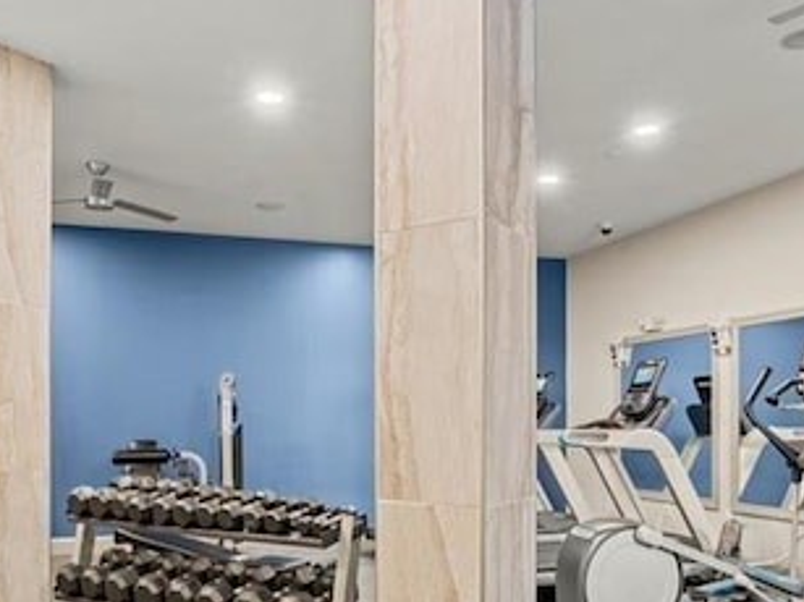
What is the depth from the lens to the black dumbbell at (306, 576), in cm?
311.1
